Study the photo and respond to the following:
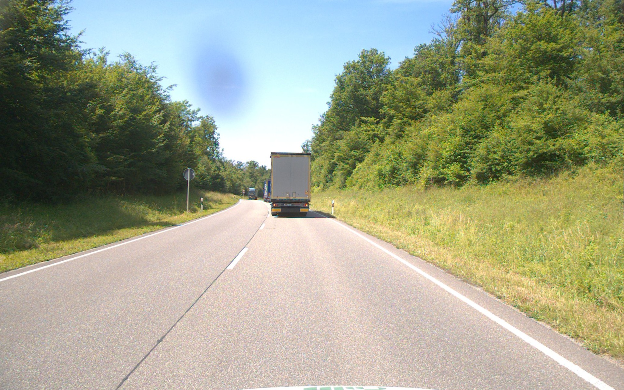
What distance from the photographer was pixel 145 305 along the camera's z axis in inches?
280

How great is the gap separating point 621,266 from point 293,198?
2325 centimetres

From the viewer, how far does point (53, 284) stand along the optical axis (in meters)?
8.76

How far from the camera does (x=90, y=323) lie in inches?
242

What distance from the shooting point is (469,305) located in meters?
7.24

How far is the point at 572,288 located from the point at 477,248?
4.84 metres

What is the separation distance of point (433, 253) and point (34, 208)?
1848cm

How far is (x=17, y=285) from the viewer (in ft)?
28.5

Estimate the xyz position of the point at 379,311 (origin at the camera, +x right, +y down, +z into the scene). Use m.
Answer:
(0.80, 1.48, 6.80)

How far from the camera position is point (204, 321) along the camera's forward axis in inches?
246

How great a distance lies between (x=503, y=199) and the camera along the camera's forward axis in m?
22.7

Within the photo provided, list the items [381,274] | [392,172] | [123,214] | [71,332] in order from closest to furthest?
[71,332] → [381,274] → [123,214] → [392,172]

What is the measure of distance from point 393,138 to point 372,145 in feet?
29.6

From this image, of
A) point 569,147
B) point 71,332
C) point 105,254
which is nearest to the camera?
point 71,332

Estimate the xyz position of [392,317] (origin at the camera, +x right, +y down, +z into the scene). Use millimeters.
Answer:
(924, 1469, 6435)

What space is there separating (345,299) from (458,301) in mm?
1623

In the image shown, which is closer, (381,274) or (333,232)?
(381,274)

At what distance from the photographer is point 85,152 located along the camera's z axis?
95.9ft

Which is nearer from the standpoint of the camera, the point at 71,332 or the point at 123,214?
the point at 71,332

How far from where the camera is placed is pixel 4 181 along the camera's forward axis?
79.0 ft

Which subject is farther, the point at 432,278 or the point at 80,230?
the point at 80,230

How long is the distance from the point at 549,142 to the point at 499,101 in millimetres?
8047

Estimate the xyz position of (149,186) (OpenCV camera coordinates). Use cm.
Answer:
(-1501, -43, 4684)
